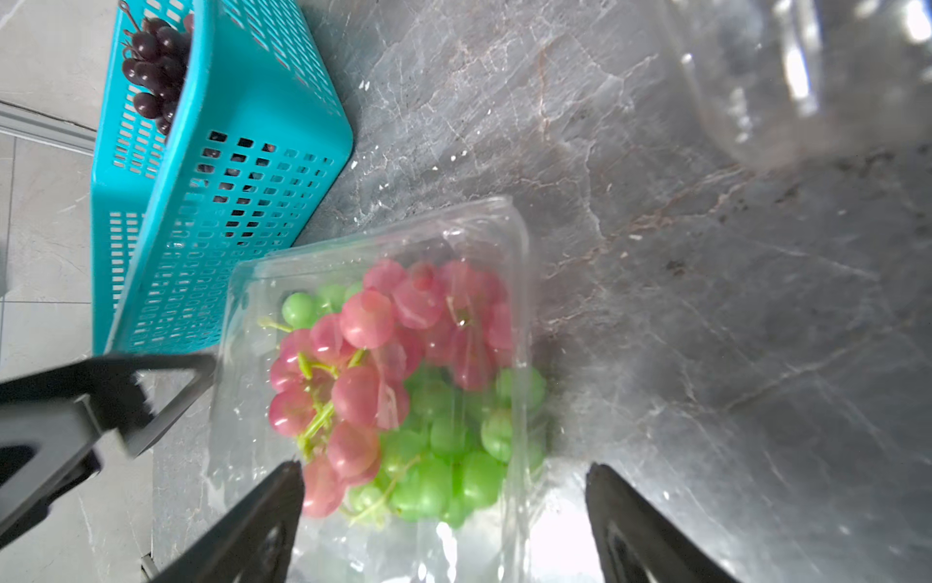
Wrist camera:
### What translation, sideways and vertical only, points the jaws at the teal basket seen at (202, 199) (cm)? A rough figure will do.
14 left, then 5 up

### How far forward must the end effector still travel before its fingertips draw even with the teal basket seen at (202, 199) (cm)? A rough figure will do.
13

